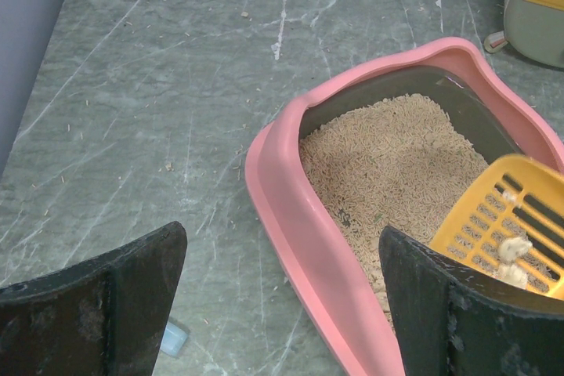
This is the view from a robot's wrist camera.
Question: whats the distance gripper tips -> the yellow slotted scoop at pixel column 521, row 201
Give it in mm. Don't use digits.
Answer: One hundred seventy-eight millimetres

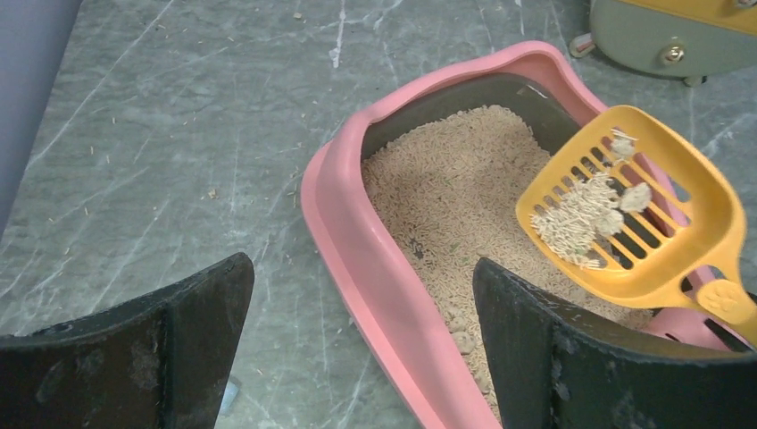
Question: whats the distance gripper tips -> the yellow slotted scoop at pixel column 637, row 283
Give it in mm. Don't use digits.
Answer: Two hundred seven millimetres

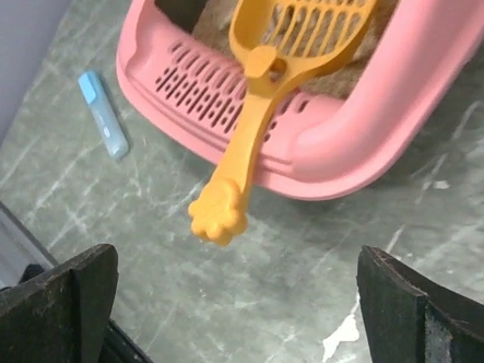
Question: whats the distance gripper tips -> the yellow slotted plastic scoop
Give it in mm. Don't use digits.
Answer: Two hundred ninety-one millimetres

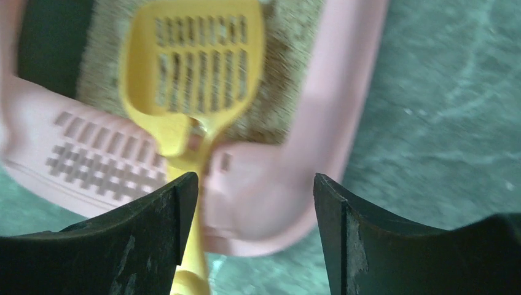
Question: whats the distance gripper tips -> the yellow slotted plastic scoop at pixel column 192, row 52
Give it in mm. Don't use digits.
Answer: One hundred thirty millimetres

